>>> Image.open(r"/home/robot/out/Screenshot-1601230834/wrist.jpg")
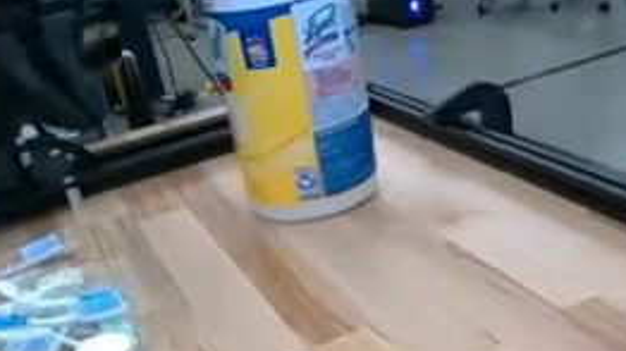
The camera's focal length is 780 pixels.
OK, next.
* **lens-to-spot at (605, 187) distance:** 51.7 cm
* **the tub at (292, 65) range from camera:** 54.5 cm
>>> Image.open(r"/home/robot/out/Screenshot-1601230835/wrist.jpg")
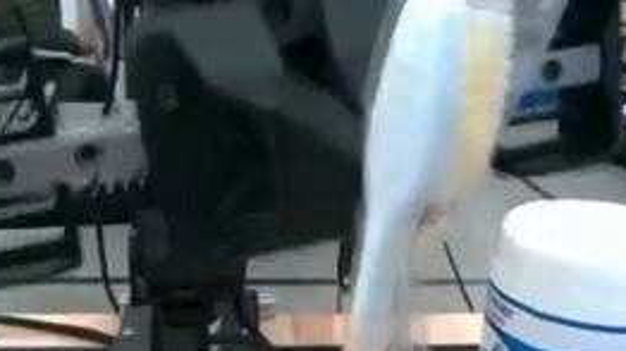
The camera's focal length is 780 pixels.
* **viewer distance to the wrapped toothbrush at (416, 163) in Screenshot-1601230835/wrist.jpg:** 10.5 cm
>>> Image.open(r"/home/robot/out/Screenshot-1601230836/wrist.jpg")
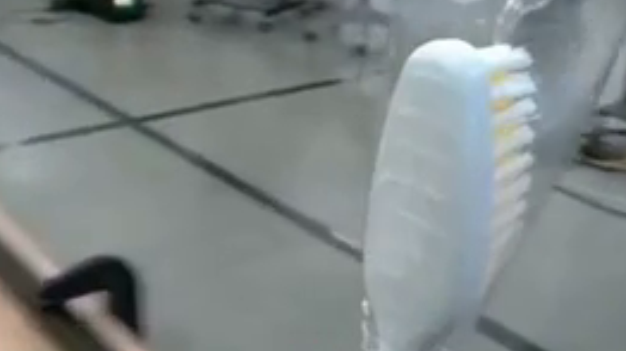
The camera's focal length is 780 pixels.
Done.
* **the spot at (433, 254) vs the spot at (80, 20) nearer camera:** the spot at (433, 254)
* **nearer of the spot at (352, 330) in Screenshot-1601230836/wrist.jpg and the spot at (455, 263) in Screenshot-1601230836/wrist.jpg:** the spot at (455, 263) in Screenshot-1601230836/wrist.jpg
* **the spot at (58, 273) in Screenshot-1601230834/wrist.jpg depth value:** 57.7 cm
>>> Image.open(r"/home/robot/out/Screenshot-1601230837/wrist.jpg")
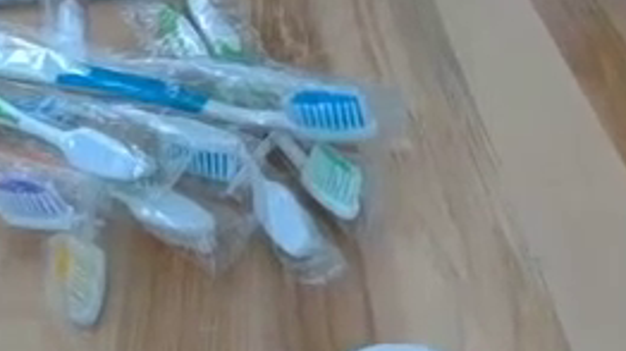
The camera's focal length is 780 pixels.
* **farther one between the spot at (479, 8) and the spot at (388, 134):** the spot at (479, 8)
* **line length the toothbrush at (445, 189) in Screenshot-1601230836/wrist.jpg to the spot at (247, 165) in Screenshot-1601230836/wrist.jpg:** 292.3 cm
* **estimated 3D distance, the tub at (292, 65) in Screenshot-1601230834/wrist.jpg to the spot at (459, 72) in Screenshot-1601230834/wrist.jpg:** 345.0 cm
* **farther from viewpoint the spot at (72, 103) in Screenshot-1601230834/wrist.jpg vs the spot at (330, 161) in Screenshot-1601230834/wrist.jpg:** the spot at (330, 161) in Screenshot-1601230834/wrist.jpg
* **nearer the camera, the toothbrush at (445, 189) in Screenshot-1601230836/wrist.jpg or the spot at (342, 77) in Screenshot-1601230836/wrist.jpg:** the toothbrush at (445, 189) in Screenshot-1601230836/wrist.jpg
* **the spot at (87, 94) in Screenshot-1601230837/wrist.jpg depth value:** 29.2 cm
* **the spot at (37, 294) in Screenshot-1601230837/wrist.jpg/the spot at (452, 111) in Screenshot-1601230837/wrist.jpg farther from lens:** the spot at (452, 111) in Screenshot-1601230837/wrist.jpg
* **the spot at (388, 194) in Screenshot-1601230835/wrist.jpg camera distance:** 11.0 cm
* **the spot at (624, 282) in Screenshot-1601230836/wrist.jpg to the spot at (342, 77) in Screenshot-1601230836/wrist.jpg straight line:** 211.3 cm
